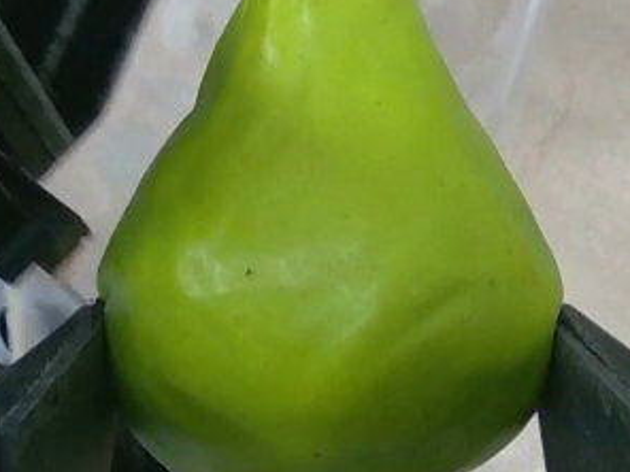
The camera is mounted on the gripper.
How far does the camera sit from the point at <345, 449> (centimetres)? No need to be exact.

12 centimetres

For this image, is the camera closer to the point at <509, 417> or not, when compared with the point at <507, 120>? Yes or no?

yes

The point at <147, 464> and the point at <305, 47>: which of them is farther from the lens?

the point at <147, 464>

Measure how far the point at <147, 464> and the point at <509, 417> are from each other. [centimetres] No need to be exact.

37 centimetres

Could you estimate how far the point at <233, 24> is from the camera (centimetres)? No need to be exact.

14 centimetres

